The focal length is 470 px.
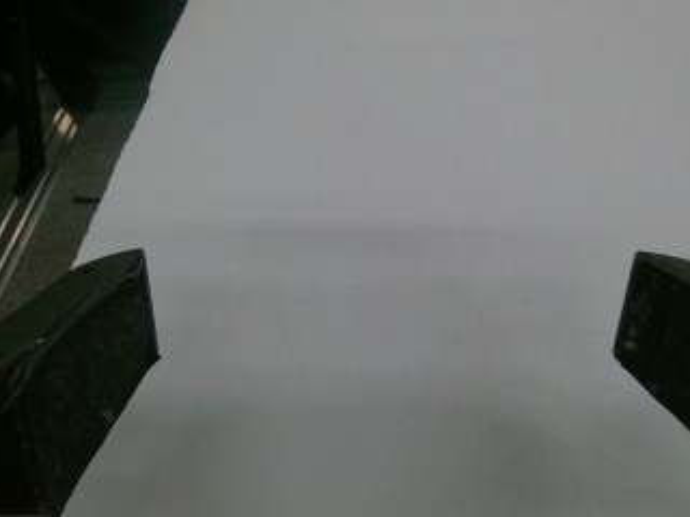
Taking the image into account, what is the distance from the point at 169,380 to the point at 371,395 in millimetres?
58

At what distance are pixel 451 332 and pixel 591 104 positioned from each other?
0.128 meters

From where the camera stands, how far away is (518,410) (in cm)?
12.7

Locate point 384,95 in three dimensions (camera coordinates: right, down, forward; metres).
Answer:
(0.017, -0.072, 0.206)

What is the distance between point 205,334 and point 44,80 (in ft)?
3.823

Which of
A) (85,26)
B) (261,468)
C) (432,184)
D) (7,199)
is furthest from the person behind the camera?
(7,199)

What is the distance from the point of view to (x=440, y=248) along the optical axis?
0.158m

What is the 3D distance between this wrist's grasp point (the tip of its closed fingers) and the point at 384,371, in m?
0.038

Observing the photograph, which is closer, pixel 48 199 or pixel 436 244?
pixel 436 244

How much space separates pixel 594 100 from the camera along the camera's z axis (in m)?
0.201

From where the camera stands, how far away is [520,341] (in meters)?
0.138

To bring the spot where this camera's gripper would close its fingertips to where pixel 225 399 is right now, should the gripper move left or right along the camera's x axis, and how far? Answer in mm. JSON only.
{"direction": "left", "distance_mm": 41}

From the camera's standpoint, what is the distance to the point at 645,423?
124 millimetres

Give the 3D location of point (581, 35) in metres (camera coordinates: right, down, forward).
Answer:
(0.115, -0.109, 0.229)

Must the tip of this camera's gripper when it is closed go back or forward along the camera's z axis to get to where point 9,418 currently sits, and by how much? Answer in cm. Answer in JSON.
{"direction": "back", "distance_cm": 5.9}

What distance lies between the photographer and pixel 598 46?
22.3cm

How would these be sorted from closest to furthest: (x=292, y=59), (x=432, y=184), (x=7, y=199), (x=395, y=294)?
(x=395, y=294) → (x=432, y=184) → (x=292, y=59) → (x=7, y=199)

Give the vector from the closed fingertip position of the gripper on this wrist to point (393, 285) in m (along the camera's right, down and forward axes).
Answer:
(0.008, 0.007, 0.038)

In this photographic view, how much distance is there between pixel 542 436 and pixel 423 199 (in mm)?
87

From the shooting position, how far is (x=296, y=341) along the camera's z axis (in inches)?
5.51

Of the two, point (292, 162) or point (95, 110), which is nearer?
point (292, 162)

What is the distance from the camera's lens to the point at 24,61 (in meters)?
0.878

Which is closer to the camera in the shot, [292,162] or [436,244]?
[436,244]

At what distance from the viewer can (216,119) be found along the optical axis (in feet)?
0.657

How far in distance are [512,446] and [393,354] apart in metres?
0.039

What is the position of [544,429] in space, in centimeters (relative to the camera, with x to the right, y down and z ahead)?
(5.2, 4.5, 12.4)

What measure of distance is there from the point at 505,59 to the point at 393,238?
0.120 m
